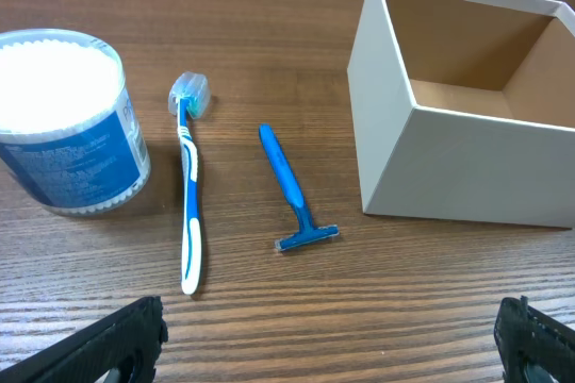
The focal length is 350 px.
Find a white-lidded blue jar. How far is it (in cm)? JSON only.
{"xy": [67, 142], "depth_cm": 17.3}
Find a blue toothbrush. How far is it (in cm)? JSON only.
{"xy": [190, 92], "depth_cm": 27.8}
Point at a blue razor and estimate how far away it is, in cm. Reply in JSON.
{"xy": [311, 234], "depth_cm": 23.3}
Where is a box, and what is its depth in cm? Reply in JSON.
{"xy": [514, 129], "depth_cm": 20.3}
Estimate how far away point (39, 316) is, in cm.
18.3
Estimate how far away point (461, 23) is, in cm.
33.6
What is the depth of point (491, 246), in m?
0.265
